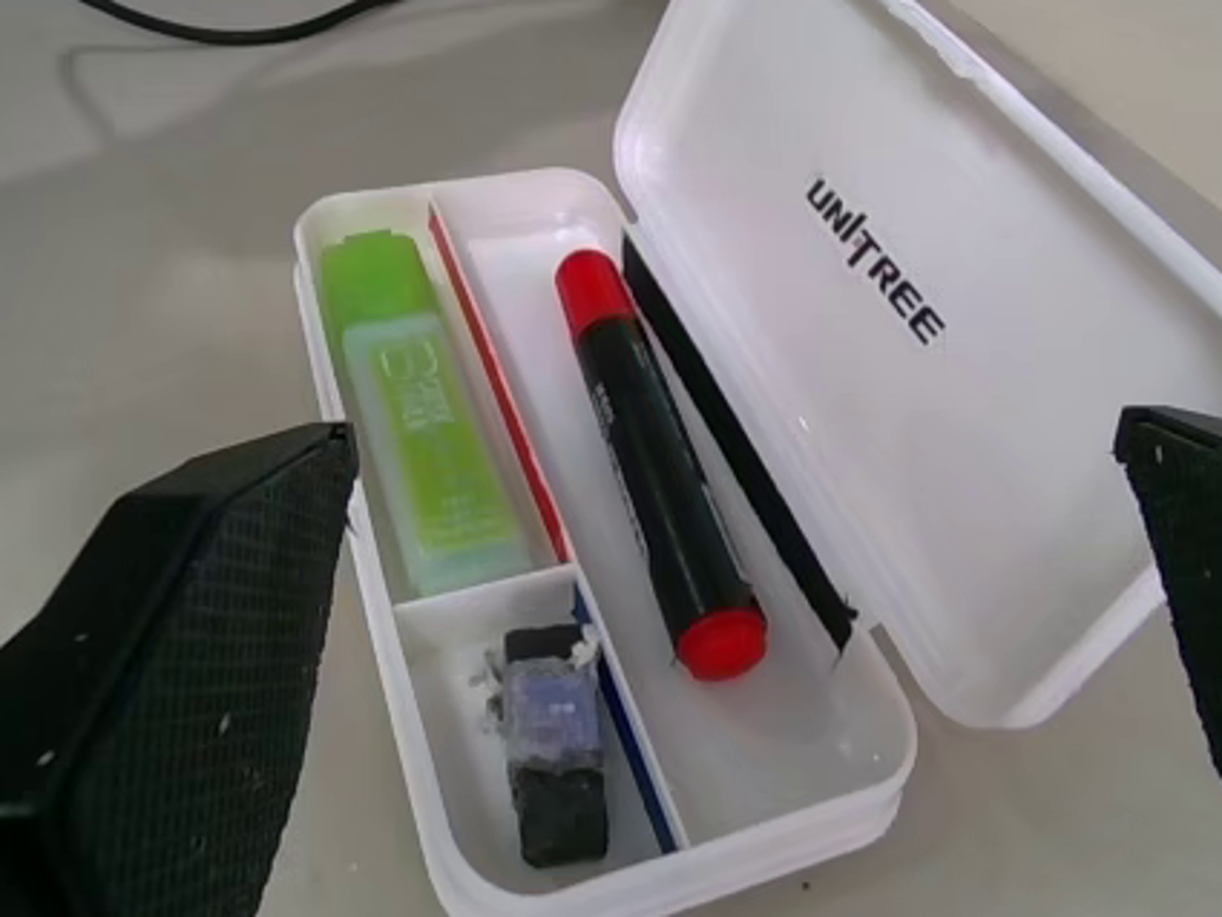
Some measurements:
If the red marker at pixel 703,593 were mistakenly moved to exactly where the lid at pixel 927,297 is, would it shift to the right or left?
right
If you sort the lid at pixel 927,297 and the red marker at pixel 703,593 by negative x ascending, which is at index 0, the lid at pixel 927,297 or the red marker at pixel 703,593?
the lid
